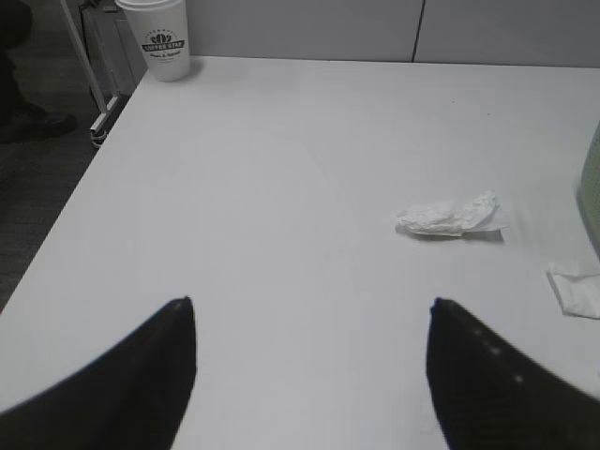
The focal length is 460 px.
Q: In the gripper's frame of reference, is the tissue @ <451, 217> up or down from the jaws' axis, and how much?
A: 92 millimeters down
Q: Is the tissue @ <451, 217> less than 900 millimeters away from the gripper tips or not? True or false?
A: True
